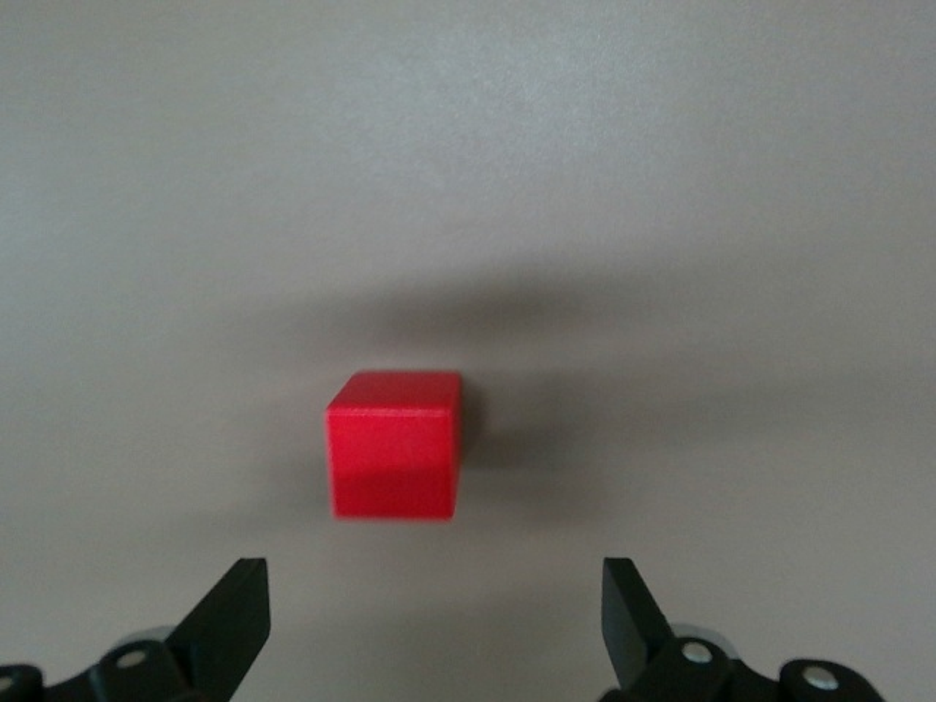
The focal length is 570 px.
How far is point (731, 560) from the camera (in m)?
0.277
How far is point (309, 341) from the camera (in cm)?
25.7
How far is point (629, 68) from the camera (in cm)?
22.5
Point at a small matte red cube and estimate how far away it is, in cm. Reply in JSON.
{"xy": [391, 420], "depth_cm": 20.1}
